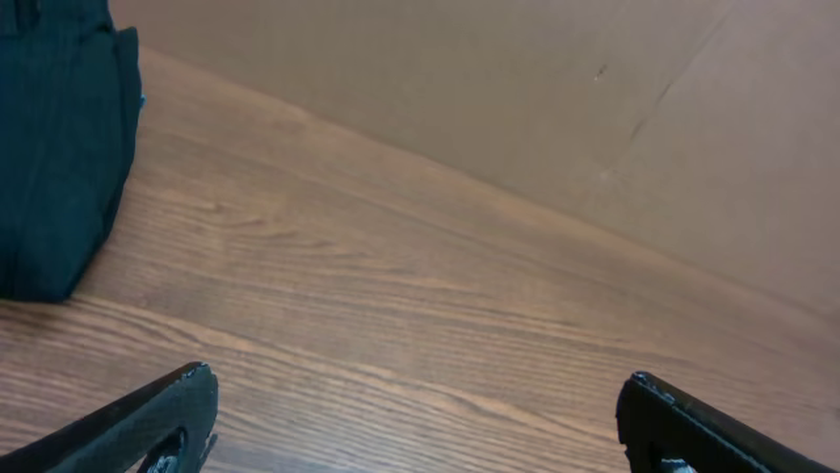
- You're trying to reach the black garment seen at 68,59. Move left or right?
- I'd say left.
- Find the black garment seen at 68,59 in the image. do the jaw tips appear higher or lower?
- The jaw tips are lower in the image.
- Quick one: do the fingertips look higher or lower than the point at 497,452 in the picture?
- The fingertips are higher in the picture.
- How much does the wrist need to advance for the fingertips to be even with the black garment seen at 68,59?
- 216mm along the approach axis.
